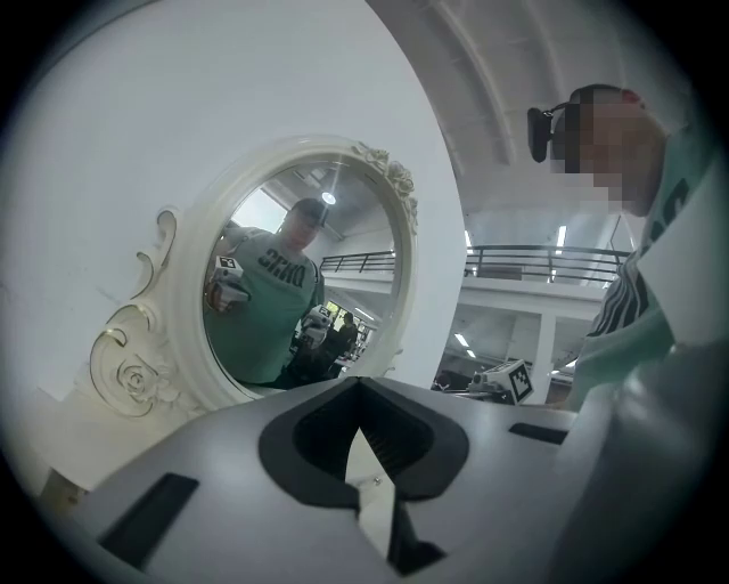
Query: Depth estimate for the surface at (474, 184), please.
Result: 388.3 cm
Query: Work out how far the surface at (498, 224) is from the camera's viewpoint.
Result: 365.1 cm
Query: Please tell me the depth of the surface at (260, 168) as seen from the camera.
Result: 20.0 cm
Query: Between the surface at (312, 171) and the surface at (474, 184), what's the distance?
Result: 555.9 cm
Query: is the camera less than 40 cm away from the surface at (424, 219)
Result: No
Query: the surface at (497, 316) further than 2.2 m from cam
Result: Yes
